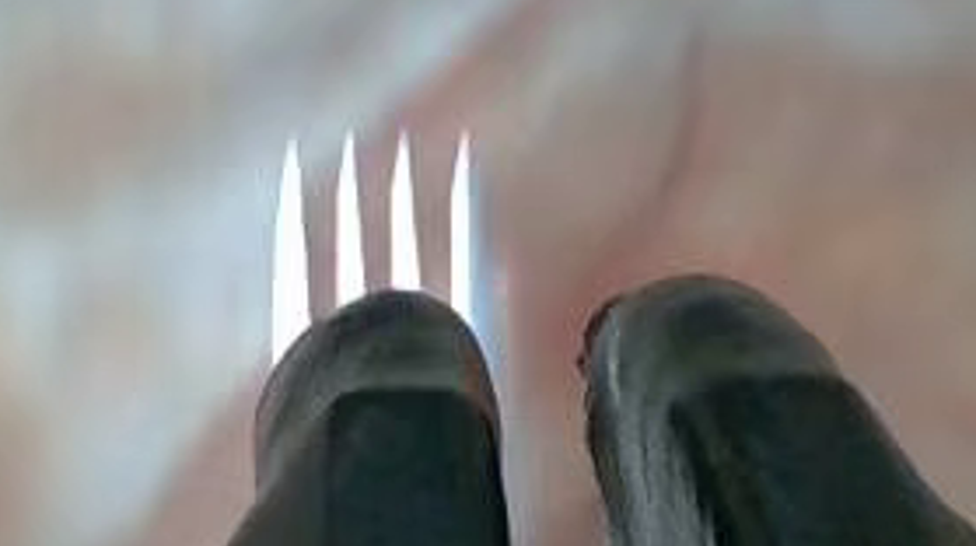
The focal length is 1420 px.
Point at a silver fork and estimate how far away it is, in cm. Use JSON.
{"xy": [344, 246], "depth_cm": 15.8}
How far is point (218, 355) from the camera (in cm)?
14.9
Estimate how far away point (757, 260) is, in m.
0.153
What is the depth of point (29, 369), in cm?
14.9
